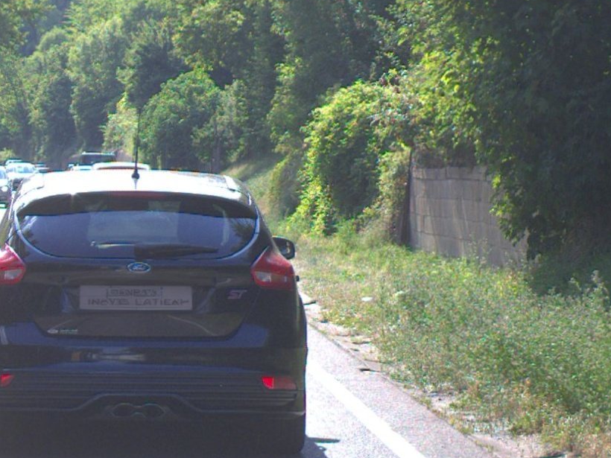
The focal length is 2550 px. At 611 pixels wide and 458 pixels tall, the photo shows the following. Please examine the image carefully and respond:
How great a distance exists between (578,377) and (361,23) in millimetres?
46974

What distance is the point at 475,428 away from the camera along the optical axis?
1488 centimetres

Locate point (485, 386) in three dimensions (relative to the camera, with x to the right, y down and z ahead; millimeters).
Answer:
(1206, 1051, 17333)

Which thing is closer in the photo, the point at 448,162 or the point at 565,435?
the point at 565,435

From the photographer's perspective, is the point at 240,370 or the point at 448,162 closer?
the point at 240,370

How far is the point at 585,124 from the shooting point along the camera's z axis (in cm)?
2449

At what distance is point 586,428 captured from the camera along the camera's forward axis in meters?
13.8

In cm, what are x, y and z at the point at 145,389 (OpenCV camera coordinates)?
(-77, 77, 1228)

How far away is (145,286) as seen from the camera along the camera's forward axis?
1233 cm

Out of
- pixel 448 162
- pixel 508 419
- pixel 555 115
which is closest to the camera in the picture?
pixel 508 419

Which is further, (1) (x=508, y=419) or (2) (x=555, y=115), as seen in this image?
(2) (x=555, y=115)

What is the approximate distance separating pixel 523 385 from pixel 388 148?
92.0 ft

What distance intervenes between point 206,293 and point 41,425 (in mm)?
1078

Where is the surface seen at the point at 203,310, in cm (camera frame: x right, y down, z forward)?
(-50, 39, 1249)

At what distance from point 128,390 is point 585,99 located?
12.7 metres

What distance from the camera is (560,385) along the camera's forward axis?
1552cm

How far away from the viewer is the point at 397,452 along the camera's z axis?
13619 millimetres

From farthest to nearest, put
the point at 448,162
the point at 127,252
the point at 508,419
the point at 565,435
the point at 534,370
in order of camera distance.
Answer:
1. the point at 448,162
2. the point at 534,370
3. the point at 508,419
4. the point at 565,435
5. the point at 127,252

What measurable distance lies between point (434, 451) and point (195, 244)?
6.61ft

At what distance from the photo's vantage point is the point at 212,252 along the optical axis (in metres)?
12.6

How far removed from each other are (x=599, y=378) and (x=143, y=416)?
3.09 metres

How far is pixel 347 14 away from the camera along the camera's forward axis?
61899mm

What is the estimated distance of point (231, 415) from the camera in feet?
40.4
